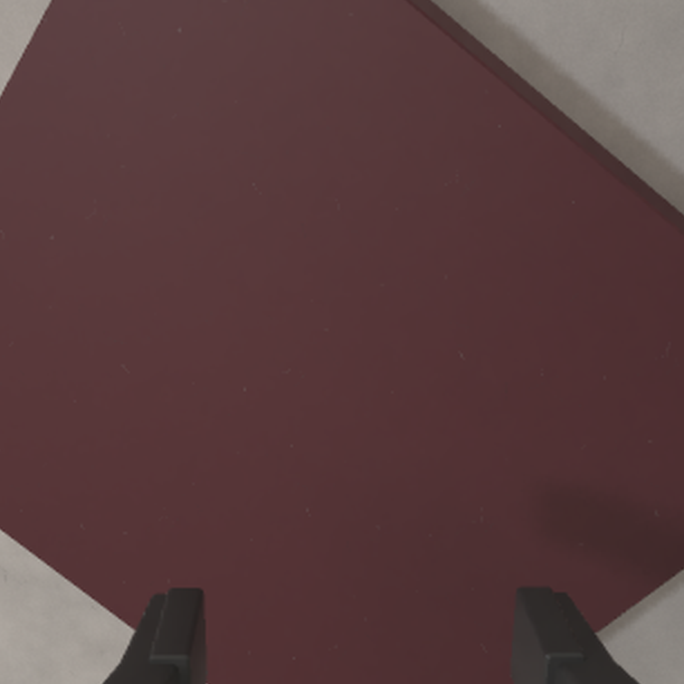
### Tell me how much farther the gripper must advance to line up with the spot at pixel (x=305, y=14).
Still 3.9 in.

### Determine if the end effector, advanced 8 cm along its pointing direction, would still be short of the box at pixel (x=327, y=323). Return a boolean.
true

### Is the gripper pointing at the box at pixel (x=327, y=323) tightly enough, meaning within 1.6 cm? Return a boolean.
false

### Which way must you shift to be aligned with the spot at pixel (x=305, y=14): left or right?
My answer: left.

